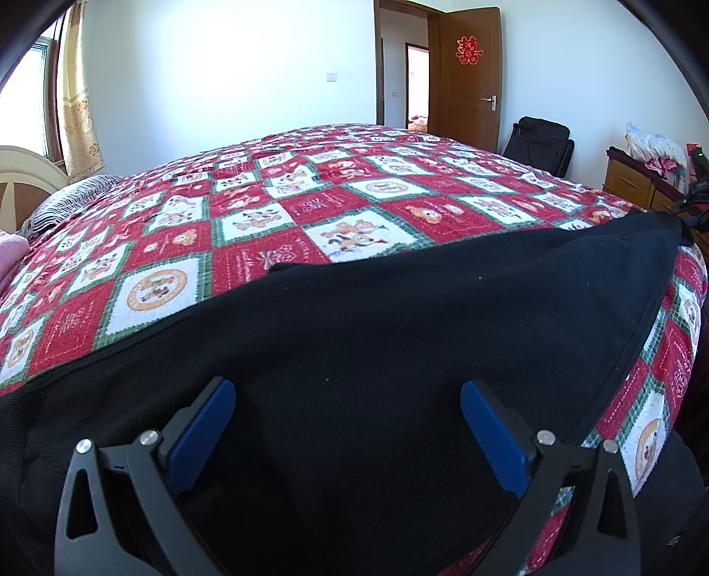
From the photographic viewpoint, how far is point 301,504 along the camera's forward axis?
0.240ft

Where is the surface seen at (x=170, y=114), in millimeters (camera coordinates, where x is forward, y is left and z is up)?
(1379, 1363, 1446)

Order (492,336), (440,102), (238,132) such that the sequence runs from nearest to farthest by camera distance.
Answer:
1. (492,336)
2. (238,132)
3. (440,102)

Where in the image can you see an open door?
(469, 75)

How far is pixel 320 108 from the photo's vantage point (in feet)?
6.16

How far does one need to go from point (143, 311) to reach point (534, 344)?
0.23 metres

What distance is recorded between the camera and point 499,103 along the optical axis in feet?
5.28

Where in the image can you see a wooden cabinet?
(633, 181)

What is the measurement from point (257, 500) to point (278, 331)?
7.1 centimetres

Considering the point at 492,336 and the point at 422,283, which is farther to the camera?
the point at 422,283

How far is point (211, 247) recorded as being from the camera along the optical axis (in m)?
0.21

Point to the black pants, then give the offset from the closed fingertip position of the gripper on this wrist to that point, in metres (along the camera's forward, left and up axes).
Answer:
(399,319), offset (-0.009, -0.024, 0.026)

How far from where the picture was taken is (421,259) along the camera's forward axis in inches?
6.09

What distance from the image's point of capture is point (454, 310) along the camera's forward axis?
12.6cm

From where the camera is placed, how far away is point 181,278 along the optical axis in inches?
6.93

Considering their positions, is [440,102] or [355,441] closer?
[355,441]

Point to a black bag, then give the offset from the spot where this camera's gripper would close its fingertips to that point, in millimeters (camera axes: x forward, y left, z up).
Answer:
(543, 142), offset (1288, -1532, 1276)

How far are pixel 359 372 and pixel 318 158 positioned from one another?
0.49 m

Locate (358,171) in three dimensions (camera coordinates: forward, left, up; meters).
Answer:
(0.388, -0.019, 0.202)

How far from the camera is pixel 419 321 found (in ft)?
0.40

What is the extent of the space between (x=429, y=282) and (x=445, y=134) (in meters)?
3.02
